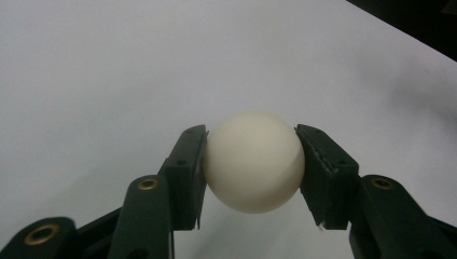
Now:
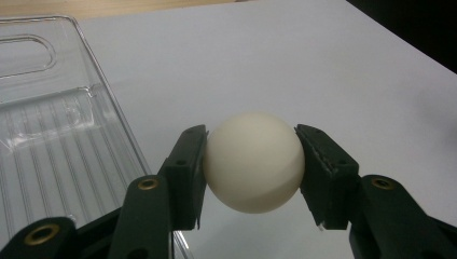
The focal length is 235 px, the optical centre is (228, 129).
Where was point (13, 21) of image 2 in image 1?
out of view
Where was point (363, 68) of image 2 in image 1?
[291, 29]
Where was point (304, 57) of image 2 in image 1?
[215, 24]
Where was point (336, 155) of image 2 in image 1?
on the gripper
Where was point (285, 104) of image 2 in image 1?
[184, 88]
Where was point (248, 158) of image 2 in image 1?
moved
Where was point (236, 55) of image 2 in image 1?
[117, 32]
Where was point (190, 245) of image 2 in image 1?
out of view
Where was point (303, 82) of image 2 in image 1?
[212, 56]
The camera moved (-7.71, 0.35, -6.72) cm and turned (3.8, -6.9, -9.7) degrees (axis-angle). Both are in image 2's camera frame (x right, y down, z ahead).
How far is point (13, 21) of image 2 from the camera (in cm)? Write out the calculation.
Same point in image 1: out of view, so can't triangulate
Depth by eye ≈ 16.4 cm
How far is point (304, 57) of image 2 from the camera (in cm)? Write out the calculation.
Same point in image 1: (215, 24)
Lens distortion: small
Without the rotation = (215, 24) rotated by (-3.8, 6.9, 9.7) degrees = (259, 43)
Parallax in x = 259 - 304 = -45 px
Pixels from centre = 259 - 228 = 31 px
Depth = (focal length * move right - pixels from centre * move ahead) / parallax = (235 * (-7.71) - 31 * (-6.72)) / (-45) = (-1811.85 - (-208.32)) / (-45) = -1603.53 / (-45) = 35.6 cm
